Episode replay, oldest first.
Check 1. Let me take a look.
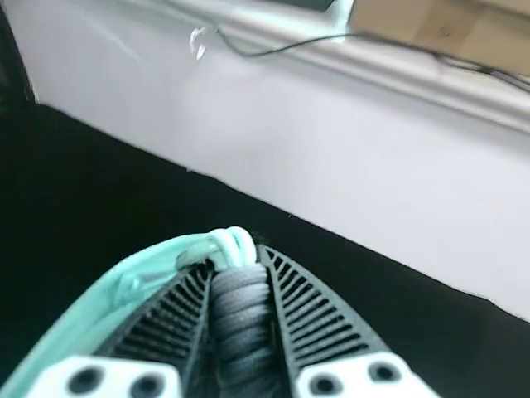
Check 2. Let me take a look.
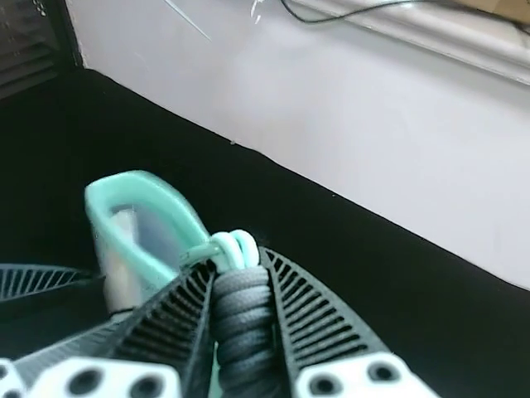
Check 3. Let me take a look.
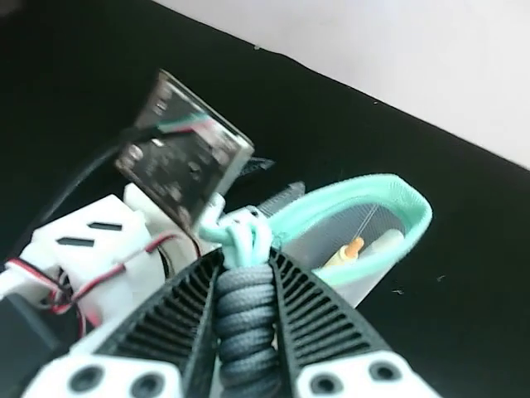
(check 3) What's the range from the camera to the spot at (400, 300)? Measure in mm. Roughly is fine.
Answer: Estimated at 369 mm.
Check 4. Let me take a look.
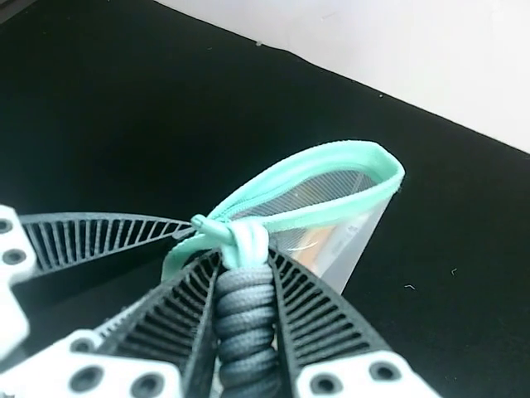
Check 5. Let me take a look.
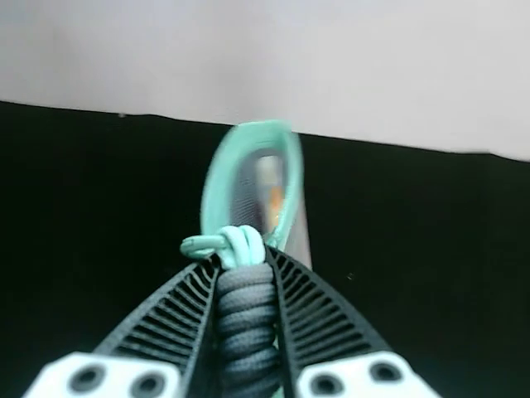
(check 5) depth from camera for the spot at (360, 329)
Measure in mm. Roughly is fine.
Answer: 90 mm.
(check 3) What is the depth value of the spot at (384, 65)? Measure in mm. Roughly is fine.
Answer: It's roughly 471 mm from the lens.
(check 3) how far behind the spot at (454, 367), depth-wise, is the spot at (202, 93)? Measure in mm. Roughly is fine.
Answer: My estimate is 162 mm.
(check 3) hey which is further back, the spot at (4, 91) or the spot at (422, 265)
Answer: Looks like the spot at (4, 91).
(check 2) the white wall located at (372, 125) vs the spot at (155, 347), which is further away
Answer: The more distant is the white wall located at (372, 125).
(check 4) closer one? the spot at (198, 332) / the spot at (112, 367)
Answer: The spot at (112, 367) is in front.
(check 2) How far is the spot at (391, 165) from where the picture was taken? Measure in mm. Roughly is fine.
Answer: Roughly 527 mm from the viewpoint.
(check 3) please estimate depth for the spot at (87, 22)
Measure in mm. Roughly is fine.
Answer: The spot at (87, 22) sits about 570 mm away.
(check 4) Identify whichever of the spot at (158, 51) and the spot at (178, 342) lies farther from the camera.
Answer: It would be the spot at (158, 51).
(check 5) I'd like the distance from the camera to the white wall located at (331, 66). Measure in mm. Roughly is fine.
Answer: It's about 403 mm away.
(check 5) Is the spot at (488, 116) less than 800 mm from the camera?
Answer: yes
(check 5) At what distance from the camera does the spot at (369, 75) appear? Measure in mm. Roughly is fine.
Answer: Its depth is about 405 mm.
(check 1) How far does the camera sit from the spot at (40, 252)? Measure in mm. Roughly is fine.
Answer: The spot at (40, 252) sits about 478 mm away.
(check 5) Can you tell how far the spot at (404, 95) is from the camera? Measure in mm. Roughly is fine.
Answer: Roughly 408 mm from the viewpoint.
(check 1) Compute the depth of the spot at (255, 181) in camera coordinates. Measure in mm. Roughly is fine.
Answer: The depth is 626 mm.
